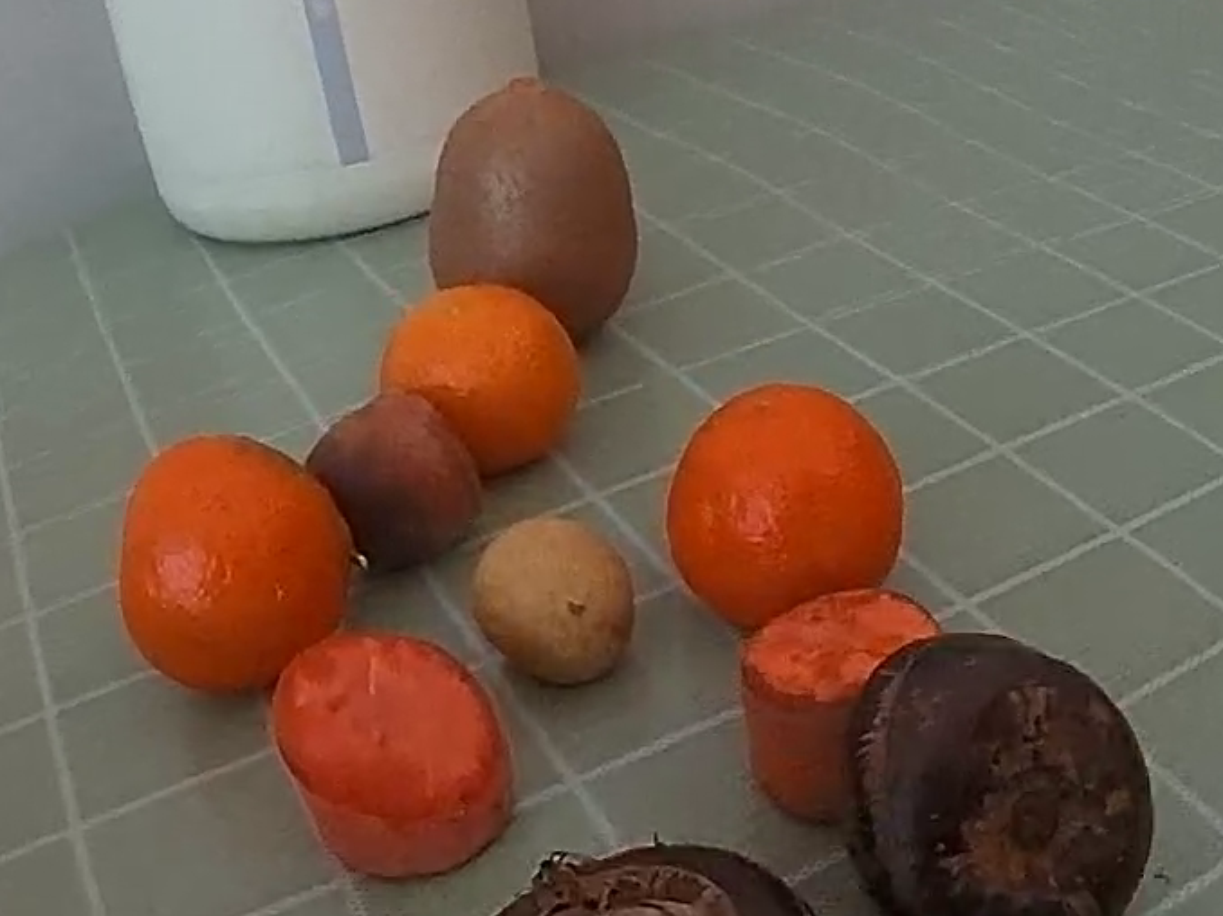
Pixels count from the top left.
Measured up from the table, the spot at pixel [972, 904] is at two centimetres.
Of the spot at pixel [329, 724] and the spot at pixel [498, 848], the spot at pixel [329, 724] is higher.
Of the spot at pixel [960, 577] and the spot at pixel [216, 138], the spot at pixel [960, 577] is lower.
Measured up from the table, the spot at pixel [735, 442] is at three centimetres.
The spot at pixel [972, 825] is three centimetres above the table.
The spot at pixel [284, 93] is five centimetres above the table.
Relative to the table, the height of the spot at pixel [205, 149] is three centimetres.
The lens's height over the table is fourteen centimetres.
